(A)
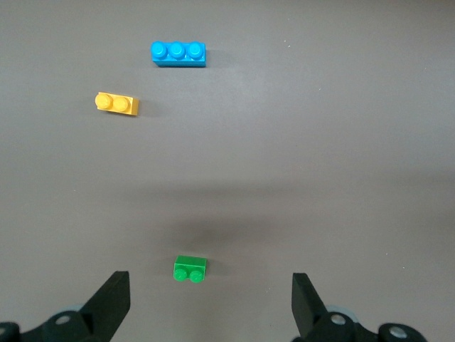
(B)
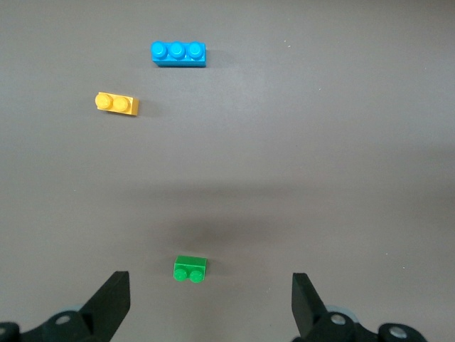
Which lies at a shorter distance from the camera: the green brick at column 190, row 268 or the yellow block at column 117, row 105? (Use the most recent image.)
The yellow block
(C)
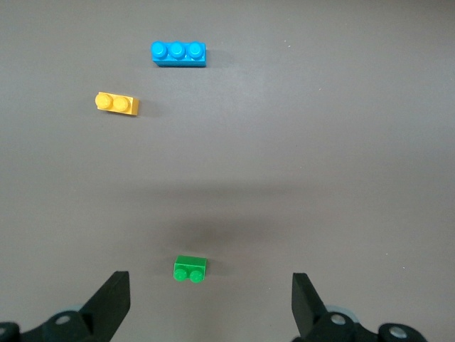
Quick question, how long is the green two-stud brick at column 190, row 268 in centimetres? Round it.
~7 cm
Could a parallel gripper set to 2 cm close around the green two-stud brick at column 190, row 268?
No
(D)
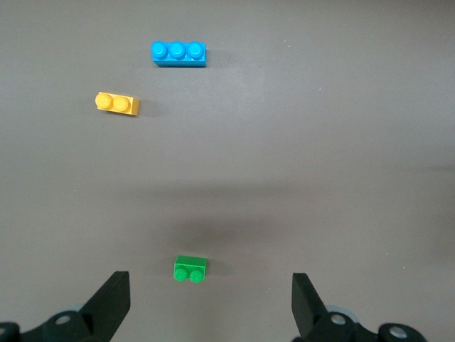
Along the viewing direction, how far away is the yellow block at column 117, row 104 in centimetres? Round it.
~49 cm
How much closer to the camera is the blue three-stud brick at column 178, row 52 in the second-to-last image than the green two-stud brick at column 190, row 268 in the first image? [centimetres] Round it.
9 cm
